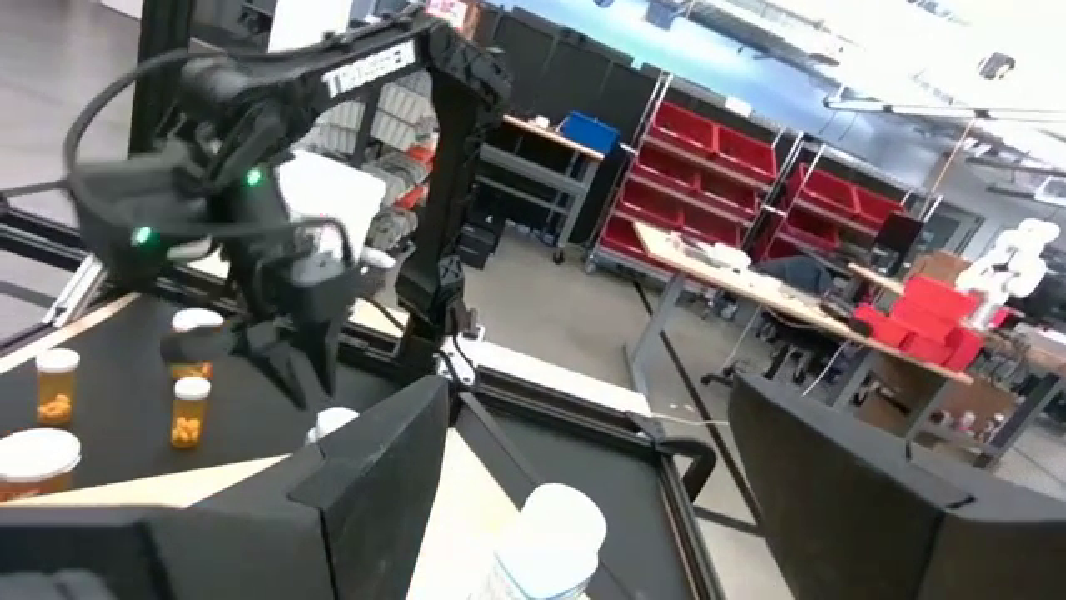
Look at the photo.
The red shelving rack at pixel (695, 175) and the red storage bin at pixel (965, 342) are 235.1cm apart.
